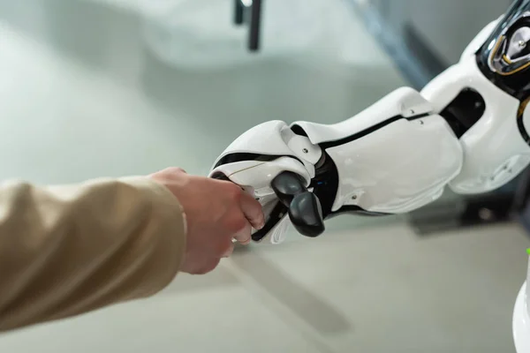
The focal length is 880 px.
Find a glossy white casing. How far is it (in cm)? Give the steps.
Location: (390, 154)
Opposite edges: (313, 142), (461, 151)
Span in the image = √((461 − 313)² + (151 − 142)²) = 148 px
Physical span ≈ 16.1 cm
Depth = focal length × physical span / span in the image = 880 × 16.1 / 148 = 95.7 cm
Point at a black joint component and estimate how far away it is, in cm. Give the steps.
Location: (299, 204)
Opposite edges: (281, 173), (319, 235)
Span in the image = √((319 − 281)² + (235 − 173)²) = 73 px
Physical span ≈ 6.7 cm
Depth = focal length × physical span / span in the image = 880 × 6.7 / 73 = 80.8 cm
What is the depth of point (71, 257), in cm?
73.5
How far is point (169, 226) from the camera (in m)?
0.764
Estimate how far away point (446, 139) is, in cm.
96.4
